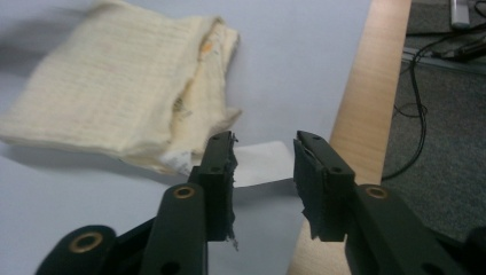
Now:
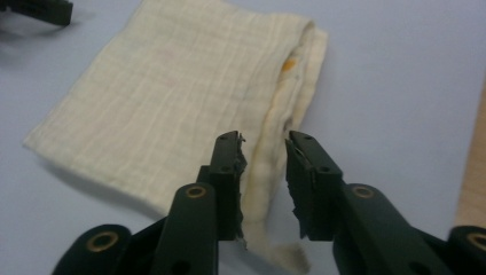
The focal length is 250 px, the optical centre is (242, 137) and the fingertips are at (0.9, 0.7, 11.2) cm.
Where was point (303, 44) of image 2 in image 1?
[217, 33]
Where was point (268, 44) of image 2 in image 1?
[190, 35]
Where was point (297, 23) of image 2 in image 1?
[209, 18]
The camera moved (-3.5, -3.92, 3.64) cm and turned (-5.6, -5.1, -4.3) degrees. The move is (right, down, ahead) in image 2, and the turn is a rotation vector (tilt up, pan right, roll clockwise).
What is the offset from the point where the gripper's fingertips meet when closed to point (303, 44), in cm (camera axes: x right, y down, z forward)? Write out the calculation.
Match in image 1: (217, 33)
Lens distortion: small
With the camera's turn undone = (217, 33) rotated by (5.6, 5.1, 4.3) degrees = (248, 3)
Parallax in x = 248 − 303 = -55 px
Pixels from centre = 248 − 242 = 6 px
Depth = (focal length × move right − pixels from centre × move ahead) / parallax = (250 × (-3.5) − 6 × 3.64) / (-55) = (-875 − 21.84) / (-55) = -896.84 / (-55) = 16.3 cm
Right of the camera = (x − centre x) × depth / focal length = (303 − 242) × 16.3 / 250 = 4.0 cm
Down from the camera = (y − centre y) × depth / focal length = (44 − 137) × 16.3 / 250 = -6.1 cm
Offset = (right, down, depth) − fingertips = (4.0, -6.1, 16.3) − (0.9, 0.7, 11.2) = (3.1, -6.8, 5.1) cm
Is that point where the fingertips would close? no
